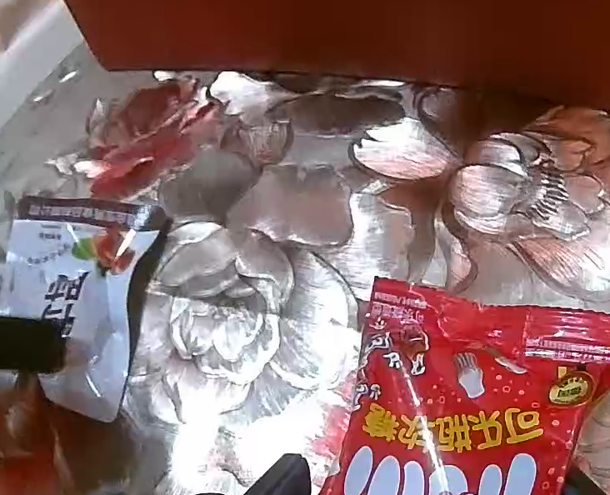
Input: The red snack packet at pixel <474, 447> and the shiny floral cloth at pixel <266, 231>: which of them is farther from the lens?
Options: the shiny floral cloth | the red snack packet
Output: the shiny floral cloth
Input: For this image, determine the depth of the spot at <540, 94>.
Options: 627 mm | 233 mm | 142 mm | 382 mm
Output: 233 mm
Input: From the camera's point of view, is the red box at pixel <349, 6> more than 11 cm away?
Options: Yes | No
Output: Yes
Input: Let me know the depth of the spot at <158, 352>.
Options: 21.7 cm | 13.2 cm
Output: 21.7 cm
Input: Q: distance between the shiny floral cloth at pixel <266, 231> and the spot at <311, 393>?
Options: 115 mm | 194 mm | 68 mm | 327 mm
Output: 68 mm
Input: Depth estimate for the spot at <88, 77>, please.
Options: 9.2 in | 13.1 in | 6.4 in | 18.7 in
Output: 13.1 in
